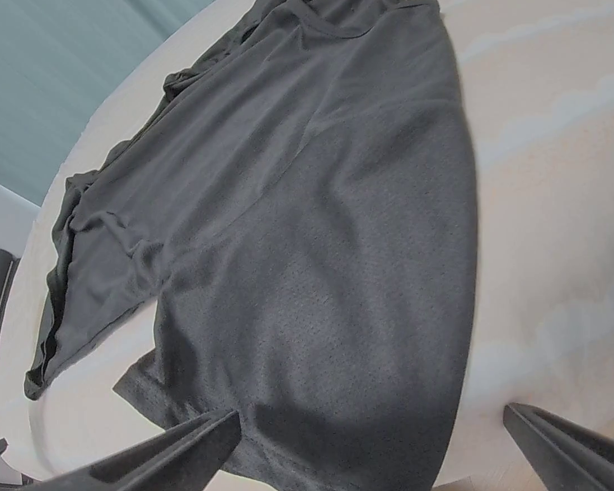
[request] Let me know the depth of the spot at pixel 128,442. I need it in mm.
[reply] 151
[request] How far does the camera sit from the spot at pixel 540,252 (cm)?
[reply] 7.7
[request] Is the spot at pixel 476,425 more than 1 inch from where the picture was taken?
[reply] Yes
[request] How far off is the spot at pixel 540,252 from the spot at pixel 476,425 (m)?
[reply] 0.062
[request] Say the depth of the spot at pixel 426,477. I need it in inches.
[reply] 3.0
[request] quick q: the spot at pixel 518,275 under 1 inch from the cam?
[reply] No
